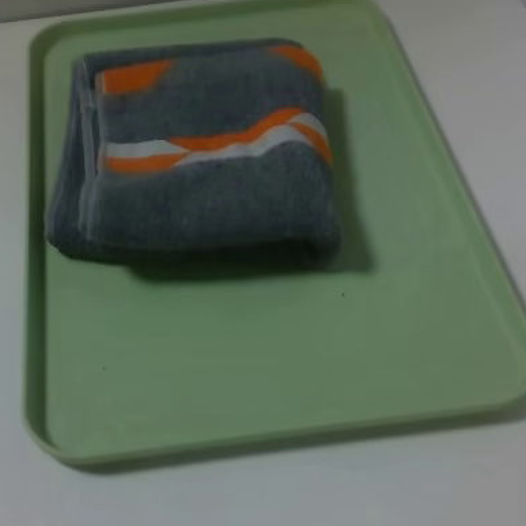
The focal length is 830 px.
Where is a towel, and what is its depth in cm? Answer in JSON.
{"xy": [86, 144], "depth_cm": 50.6}
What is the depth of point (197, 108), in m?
0.506
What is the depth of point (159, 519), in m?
0.393
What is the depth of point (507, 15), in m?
0.626
